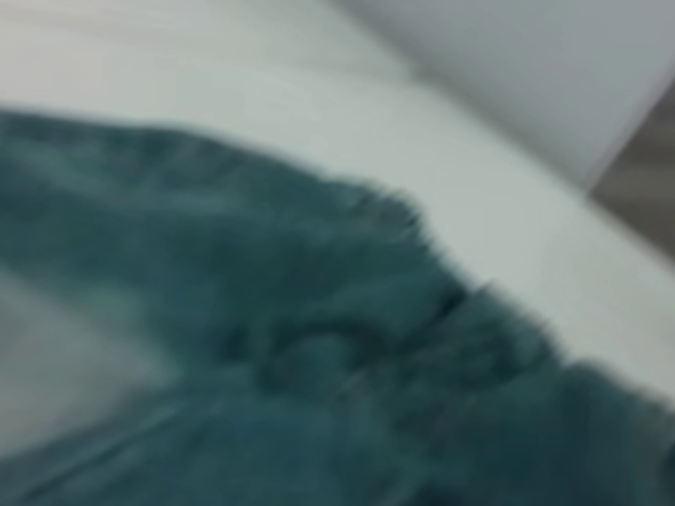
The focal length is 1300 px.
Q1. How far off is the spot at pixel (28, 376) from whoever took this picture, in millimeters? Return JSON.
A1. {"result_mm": 372}

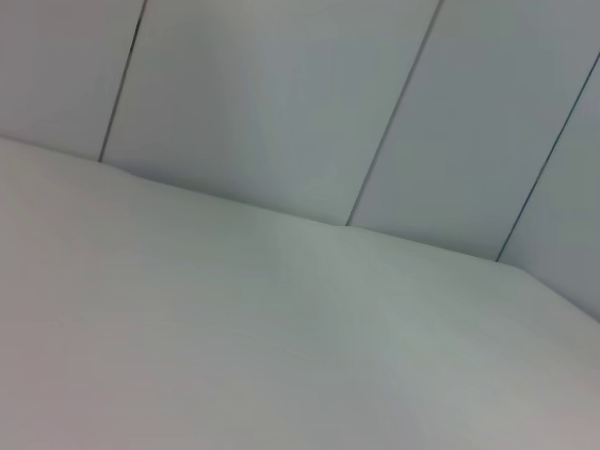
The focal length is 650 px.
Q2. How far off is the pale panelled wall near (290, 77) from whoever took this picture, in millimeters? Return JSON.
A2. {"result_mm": 917}

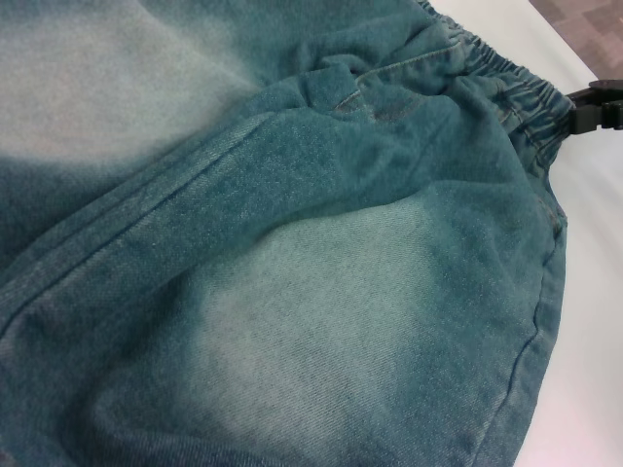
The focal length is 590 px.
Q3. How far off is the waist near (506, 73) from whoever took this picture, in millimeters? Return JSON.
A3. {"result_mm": 454}

